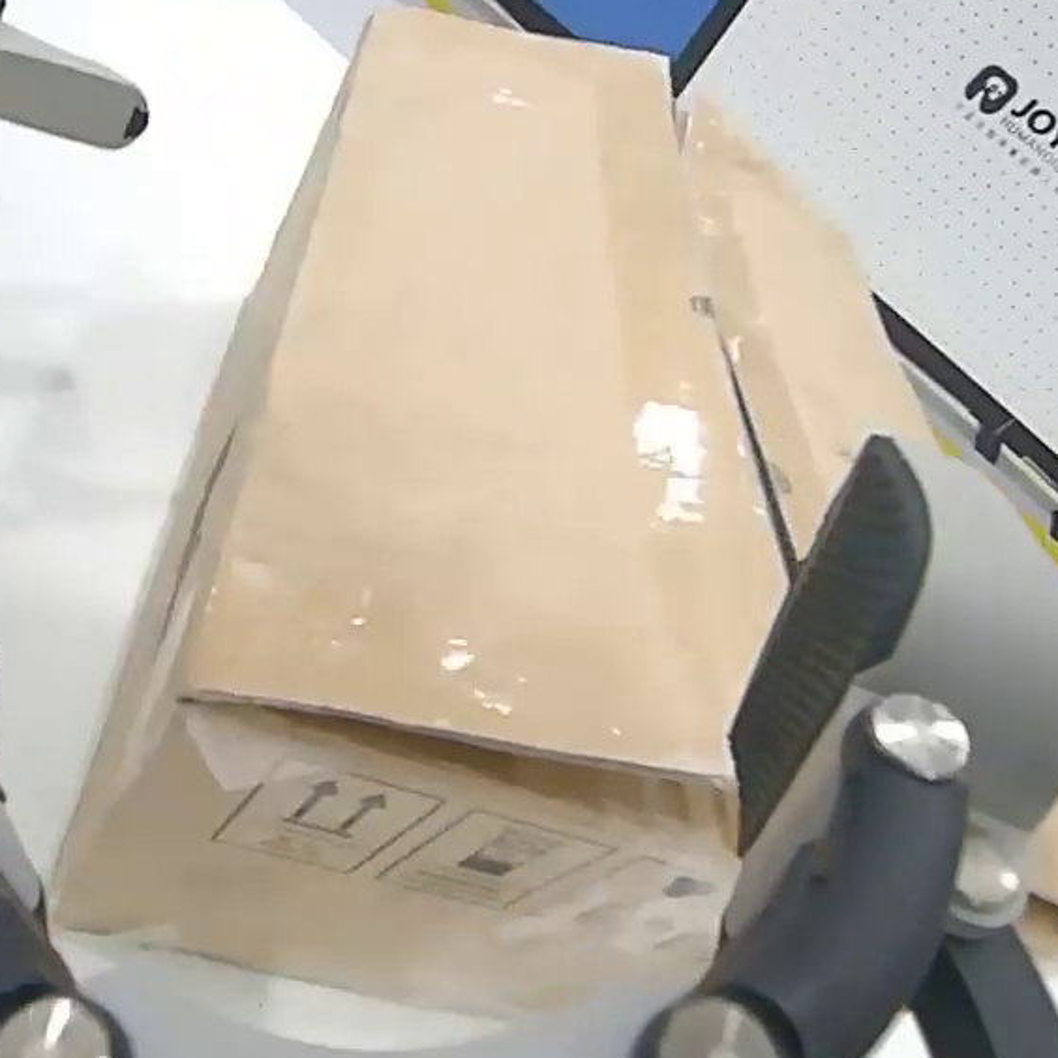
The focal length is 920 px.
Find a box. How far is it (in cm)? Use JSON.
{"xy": [464, 593], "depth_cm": 18.8}
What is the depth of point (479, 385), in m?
0.23
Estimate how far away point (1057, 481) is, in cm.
219.4
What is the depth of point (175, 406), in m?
0.39
